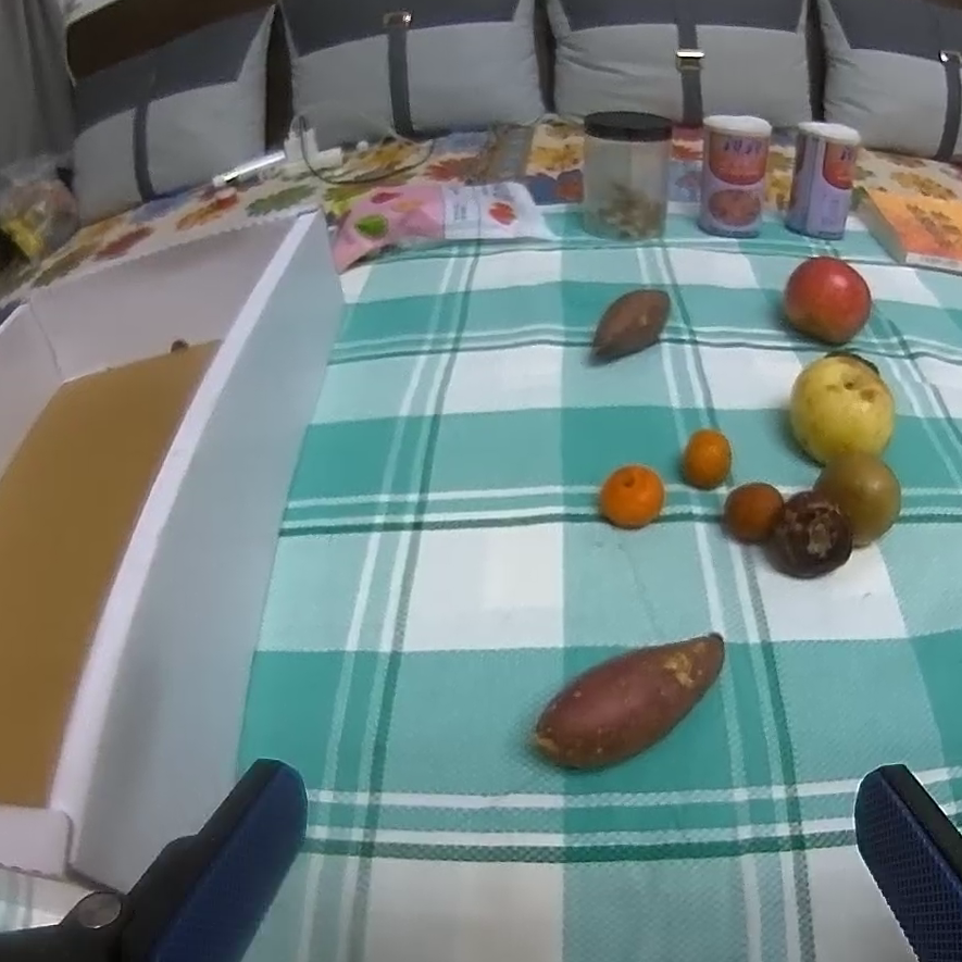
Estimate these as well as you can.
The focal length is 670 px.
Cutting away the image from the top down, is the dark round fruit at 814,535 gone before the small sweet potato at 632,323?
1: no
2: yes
1
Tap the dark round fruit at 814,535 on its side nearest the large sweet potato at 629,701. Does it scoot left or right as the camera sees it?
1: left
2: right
2
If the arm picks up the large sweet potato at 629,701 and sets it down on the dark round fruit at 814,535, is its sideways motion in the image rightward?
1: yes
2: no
1
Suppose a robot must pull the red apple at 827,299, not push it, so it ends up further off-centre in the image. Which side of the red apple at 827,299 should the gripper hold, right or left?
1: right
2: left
1
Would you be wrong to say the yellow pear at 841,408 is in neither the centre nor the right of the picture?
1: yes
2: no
1
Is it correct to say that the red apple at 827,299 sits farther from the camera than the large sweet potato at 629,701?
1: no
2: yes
2
